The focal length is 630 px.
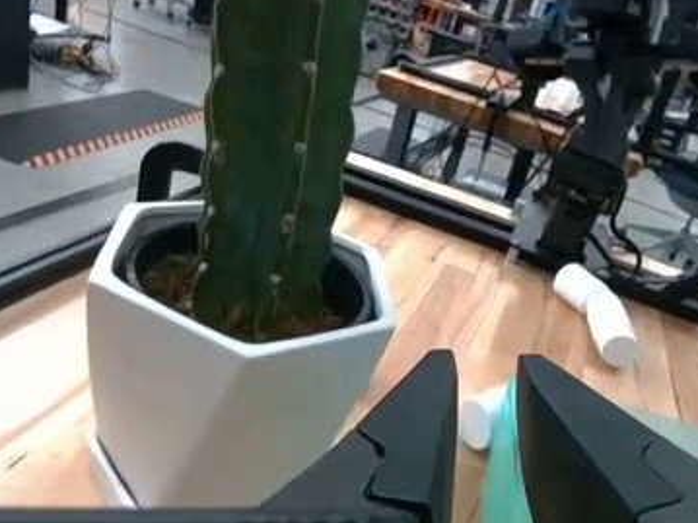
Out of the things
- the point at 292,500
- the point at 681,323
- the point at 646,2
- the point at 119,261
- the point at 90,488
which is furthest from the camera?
the point at 681,323

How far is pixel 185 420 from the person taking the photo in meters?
0.27

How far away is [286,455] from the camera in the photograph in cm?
29.8

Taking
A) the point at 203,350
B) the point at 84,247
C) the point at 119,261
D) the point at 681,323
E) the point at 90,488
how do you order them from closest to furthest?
the point at 203,350
the point at 119,261
the point at 90,488
the point at 84,247
the point at 681,323

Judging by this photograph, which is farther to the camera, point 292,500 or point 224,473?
point 224,473

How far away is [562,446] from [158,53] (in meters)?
5.25

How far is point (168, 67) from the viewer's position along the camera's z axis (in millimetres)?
4621

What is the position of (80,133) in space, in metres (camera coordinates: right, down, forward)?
(-1.340, -0.647, 3.410)

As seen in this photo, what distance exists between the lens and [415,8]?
4.56m

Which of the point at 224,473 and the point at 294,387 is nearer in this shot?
the point at 294,387

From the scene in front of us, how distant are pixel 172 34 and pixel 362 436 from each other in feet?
19.15

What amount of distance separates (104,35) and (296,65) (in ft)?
15.96

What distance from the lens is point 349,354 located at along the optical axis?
27.5 cm

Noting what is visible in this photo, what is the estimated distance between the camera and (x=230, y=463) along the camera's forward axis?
0.944 ft

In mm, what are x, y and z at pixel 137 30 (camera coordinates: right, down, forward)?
(-1679, -1860, 5380)

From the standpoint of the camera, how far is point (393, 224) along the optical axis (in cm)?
78.3

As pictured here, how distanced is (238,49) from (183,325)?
0.10 meters

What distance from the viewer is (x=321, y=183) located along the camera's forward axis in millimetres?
275

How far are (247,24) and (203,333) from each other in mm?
115

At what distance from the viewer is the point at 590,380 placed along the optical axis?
54.6 cm

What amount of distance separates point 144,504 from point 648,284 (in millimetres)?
635

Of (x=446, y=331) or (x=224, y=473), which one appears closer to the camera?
(x=224, y=473)

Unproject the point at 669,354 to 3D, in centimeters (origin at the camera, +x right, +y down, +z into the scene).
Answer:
(34.1, 9.9, 62.8)
